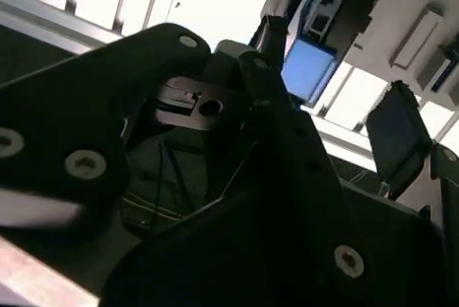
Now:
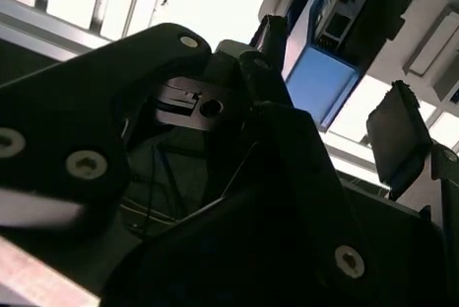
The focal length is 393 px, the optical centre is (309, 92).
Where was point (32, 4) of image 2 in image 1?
[62, 7]
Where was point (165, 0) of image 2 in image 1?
[179, 3]
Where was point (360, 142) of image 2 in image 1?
[353, 130]
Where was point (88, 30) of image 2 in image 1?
[111, 30]
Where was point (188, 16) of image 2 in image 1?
[196, 17]
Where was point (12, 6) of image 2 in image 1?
[44, 9]
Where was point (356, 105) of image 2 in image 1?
[348, 95]
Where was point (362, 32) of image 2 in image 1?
[339, 27]
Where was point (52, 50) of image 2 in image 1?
[79, 48]
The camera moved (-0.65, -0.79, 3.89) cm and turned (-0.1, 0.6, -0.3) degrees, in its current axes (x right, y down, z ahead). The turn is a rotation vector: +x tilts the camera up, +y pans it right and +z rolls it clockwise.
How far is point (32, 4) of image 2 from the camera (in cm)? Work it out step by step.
Match in image 1: (62, 7)
Lens distortion: too large to triangulate
Estimated depth ≈ 28.3 cm
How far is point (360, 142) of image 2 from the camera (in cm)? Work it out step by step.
Match in image 1: (353, 130)
Lens distortion: small
Corrected for the turn = (353, 130) rotated by (0.1, -0.6, 0.3) degrees = (349, 129)
Shift in y = 129 − 142 = -13 px
Pixels from centre = 129 − 92 = 37 px
Depth = (focal length × move down − pixels from centre × move ahead) ÷ shift = (393 × (-0.79) − 37 × 3.89) ÷ (-13) = (-310.47 − 143.93) ÷ (-13) = -454.4 ÷ (-13) = 35.0 cm
